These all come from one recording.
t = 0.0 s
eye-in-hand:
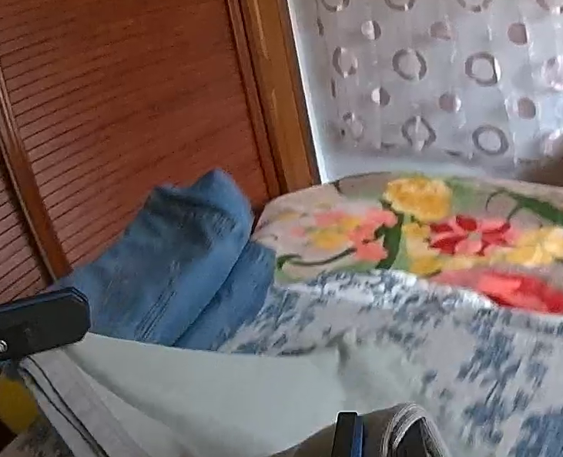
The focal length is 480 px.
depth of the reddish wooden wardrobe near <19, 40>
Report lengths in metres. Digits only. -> 0.77
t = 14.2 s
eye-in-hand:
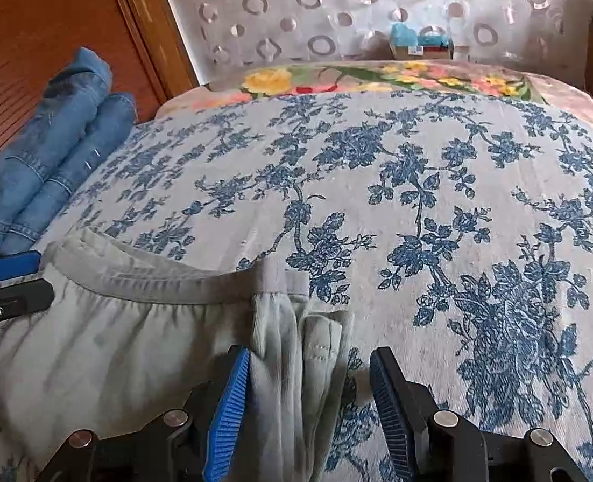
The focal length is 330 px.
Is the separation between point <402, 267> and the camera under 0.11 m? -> Nope.
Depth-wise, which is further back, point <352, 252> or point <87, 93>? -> point <87, 93>
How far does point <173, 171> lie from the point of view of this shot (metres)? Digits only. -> 0.30
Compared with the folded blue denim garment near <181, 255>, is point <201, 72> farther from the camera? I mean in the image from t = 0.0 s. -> Yep.
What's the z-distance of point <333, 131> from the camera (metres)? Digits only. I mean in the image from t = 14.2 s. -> 0.28
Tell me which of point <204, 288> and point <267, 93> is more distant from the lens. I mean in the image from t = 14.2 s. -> point <267, 93>
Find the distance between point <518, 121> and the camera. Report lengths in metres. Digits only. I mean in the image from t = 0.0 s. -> 1.86
